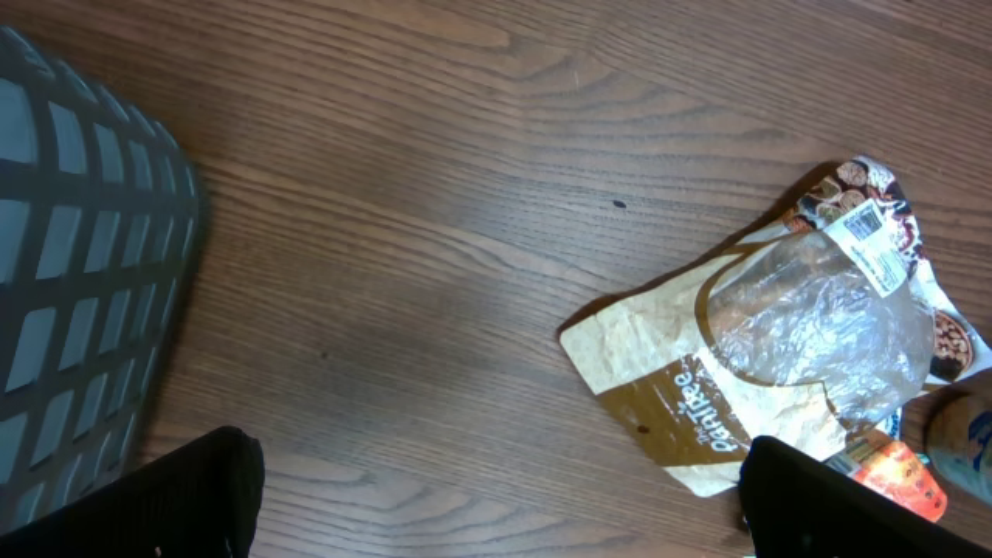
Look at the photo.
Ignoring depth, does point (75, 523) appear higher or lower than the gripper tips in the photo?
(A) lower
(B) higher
(A) lower
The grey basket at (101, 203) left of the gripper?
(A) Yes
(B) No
(A) Yes
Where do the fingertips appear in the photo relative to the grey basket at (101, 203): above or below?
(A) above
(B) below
(B) below
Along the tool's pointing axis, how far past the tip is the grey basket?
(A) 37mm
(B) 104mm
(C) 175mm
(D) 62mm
(B) 104mm
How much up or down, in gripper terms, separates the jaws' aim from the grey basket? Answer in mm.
18mm up.
